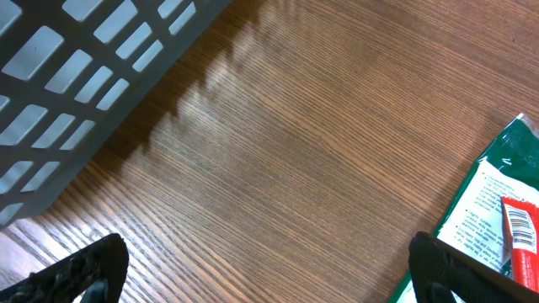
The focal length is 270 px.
(1) Is the tool tip left of the red tissue packet seen at (520,211)? Write 1 for yes and 0 for no.
Solution: 1
(2) how far do the fingers have to go forward to get to the red tissue packet seen at (520,211)
Use centimeters. Just the number.
Solution: 8.9
